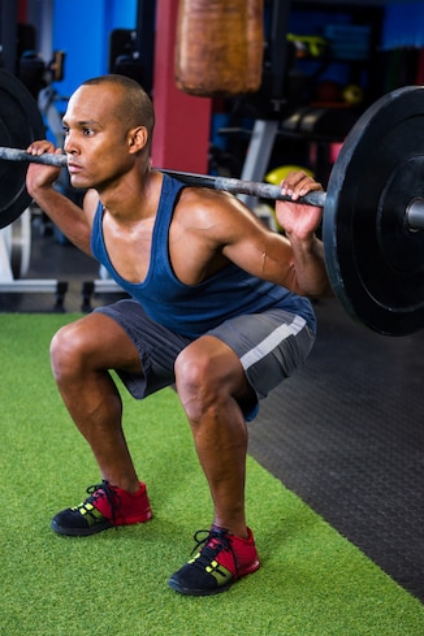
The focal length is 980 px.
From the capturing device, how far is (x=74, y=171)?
6.82ft

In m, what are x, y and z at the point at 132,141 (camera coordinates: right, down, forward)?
(-0.17, -0.38, 2.09)

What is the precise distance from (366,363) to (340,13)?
10.7m

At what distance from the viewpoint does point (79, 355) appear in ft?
7.33

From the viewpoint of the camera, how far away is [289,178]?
5.71ft

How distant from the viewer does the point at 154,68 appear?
17.9 ft

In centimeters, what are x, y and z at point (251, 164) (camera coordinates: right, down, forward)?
(22, -87, 555)

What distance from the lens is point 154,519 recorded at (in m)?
2.43

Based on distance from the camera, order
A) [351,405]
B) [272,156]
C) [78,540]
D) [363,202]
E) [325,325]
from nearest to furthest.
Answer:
[363,202] < [78,540] < [351,405] < [325,325] < [272,156]

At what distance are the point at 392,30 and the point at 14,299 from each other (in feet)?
32.4

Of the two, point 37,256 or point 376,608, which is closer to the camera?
point 376,608

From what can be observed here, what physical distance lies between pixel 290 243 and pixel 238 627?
2.51 feet

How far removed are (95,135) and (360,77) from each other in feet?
41.0

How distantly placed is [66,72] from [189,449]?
1337 cm

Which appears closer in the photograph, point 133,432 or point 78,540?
point 78,540

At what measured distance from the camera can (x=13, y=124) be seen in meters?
2.85

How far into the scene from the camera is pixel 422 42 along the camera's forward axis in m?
12.8

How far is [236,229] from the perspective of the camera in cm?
197

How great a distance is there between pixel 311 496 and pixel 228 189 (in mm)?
1069

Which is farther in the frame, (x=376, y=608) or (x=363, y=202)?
(x=376, y=608)

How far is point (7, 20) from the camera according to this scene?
4.86 meters

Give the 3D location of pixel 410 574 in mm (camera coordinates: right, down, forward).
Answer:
(453, 586, 2220)

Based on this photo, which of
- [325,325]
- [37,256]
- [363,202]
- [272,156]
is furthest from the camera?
[272,156]
